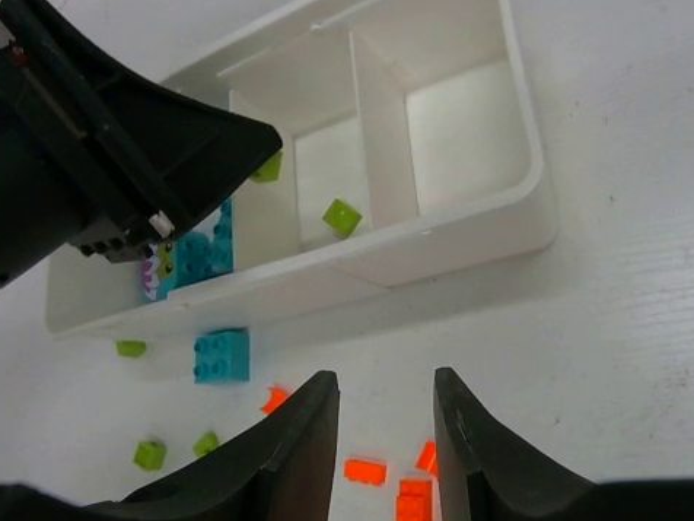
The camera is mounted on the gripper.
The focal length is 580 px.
- Which is farther from the tips of the gripper's fingers, the teal-blue brick near [222, 352] or the orange brick near [359, 470]?
- The teal-blue brick.
- right or left: where does the white plastic tray near [388, 79] have to go to get to the teal-blue brick near [222, 352]?
- Left.
- In the photo, compared with the white plastic tray near [388, 79], is the teal-blue brick near [222, 352] down or up?
- Down.
